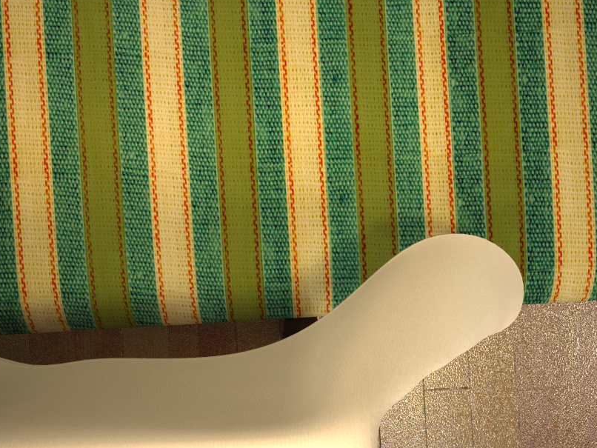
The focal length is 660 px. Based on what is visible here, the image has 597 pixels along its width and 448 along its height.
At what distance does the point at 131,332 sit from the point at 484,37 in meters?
0.83

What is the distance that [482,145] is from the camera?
0.93 meters

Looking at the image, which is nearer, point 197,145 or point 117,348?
point 197,145

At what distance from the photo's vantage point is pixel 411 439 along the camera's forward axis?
4.16 feet

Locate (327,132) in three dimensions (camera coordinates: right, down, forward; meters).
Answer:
(0.04, -0.13, 0.93)

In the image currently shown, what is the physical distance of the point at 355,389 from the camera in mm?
558

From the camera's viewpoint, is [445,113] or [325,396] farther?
[445,113]

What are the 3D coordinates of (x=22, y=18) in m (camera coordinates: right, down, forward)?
(-0.39, -0.29, 0.92)

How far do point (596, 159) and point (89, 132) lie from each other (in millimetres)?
715

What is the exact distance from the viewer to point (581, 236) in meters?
0.93

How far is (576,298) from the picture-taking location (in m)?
0.96

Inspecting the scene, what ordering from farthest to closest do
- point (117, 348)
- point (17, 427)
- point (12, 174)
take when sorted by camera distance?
point (117, 348)
point (12, 174)
point (17, 427)

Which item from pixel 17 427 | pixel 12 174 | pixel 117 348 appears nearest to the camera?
pixel 17 427

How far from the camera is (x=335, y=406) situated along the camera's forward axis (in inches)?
21.4

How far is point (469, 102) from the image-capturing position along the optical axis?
93 cm

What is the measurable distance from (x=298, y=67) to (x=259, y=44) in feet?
0.21

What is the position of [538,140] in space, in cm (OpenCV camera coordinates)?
(34, -12, 93)

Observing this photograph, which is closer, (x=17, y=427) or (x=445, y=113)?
(x=17, y=427)

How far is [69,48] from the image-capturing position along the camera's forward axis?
0.93 m

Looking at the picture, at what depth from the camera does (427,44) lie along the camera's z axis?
0.93 m

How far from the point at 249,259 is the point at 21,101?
39cm

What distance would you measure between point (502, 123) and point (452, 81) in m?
0.09

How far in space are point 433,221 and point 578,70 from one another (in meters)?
0.30
